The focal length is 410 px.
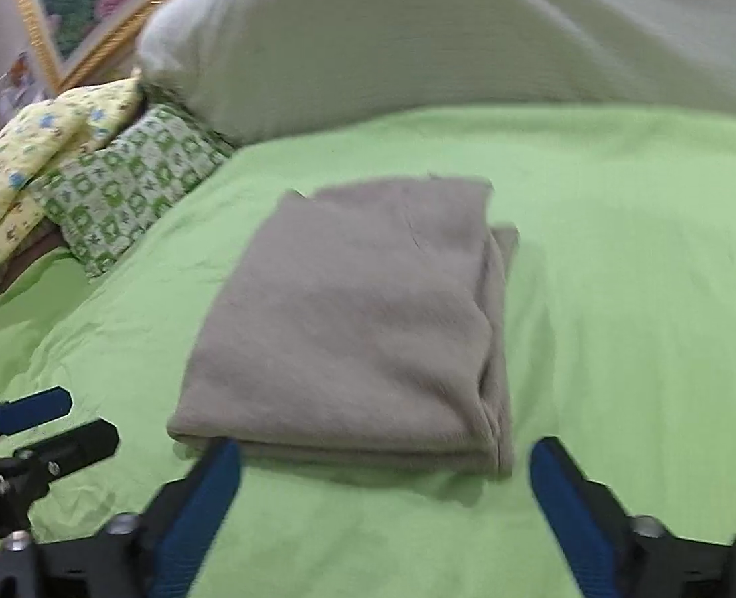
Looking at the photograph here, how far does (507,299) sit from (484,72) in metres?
0.345

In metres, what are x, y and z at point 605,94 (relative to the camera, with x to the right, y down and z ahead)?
(0.302, -0.274, 0.428)

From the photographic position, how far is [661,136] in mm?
400

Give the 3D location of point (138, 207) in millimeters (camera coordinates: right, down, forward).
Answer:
(-385, -159, 612)

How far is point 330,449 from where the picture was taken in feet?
0.745

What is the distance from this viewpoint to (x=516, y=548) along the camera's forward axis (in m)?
0.171

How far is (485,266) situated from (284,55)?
0.483 meters

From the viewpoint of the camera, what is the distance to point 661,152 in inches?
15.06

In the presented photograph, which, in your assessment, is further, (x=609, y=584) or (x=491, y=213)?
(x=491, y=213)

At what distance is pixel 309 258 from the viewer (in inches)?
11.38

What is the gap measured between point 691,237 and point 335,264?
30.6 cm

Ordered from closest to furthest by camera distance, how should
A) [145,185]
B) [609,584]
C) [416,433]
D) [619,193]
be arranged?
[609,584]
[416,433]
[619,193]
[145,185]

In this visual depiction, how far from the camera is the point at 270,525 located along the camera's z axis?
0.713ft

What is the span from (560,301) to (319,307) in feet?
0.574

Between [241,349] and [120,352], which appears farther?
[120,352]

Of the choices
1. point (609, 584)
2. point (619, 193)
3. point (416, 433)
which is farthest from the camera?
point (619, 193)

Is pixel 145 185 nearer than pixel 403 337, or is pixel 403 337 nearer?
pixel 403 337

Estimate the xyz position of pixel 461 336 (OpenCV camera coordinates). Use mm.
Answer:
(49, 20, 216)

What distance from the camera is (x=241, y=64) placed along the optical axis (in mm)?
557

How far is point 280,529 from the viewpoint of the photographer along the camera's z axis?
0.214m

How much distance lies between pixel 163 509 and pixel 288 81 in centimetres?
61.9

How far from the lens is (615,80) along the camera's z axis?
409 mm

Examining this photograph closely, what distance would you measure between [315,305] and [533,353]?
0.479 feet
